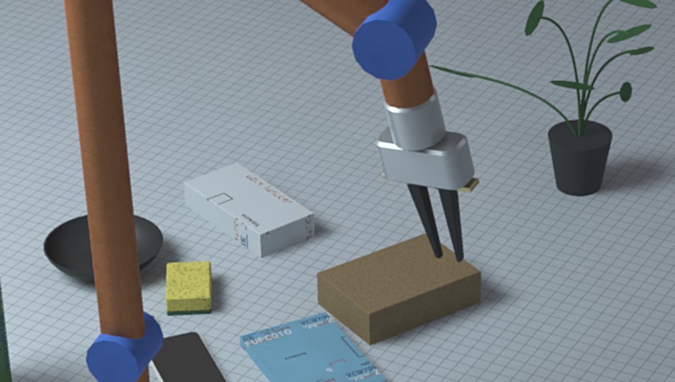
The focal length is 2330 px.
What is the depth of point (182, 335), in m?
2.927
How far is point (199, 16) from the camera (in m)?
3.750
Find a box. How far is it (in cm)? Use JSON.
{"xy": [249, 209], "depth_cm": 313.7}
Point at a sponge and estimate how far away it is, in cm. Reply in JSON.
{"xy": [189, 288], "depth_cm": 298.7}
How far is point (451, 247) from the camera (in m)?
3.111
